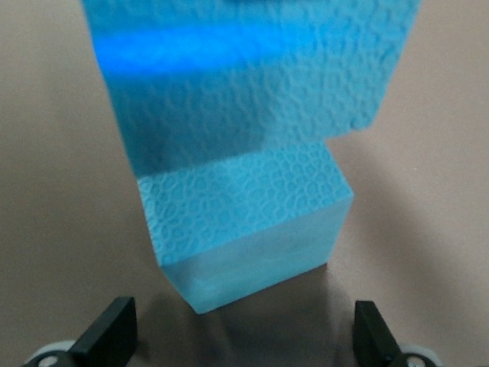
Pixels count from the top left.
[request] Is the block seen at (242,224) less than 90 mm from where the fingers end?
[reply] yes
